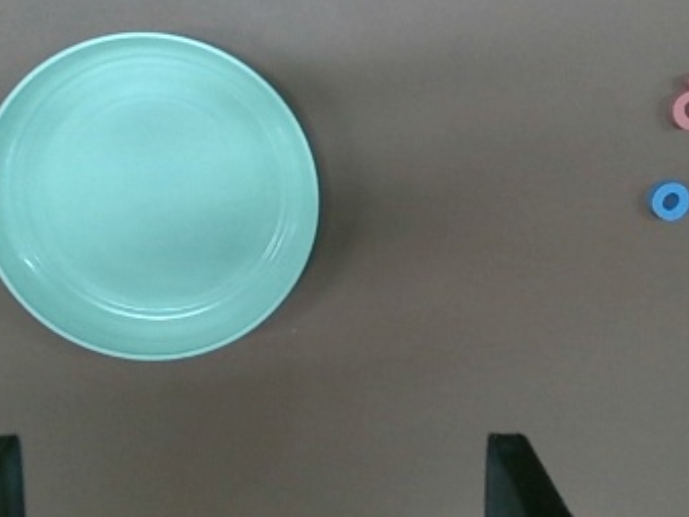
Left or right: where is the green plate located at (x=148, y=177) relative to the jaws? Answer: left
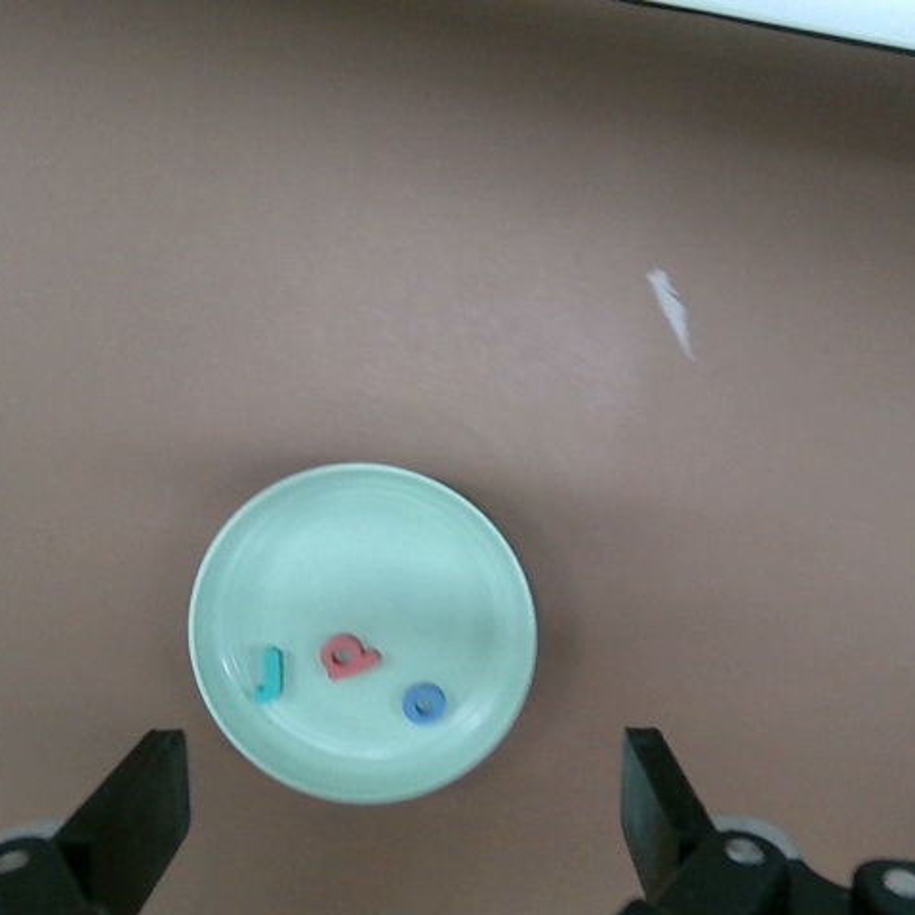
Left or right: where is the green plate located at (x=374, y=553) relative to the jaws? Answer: left
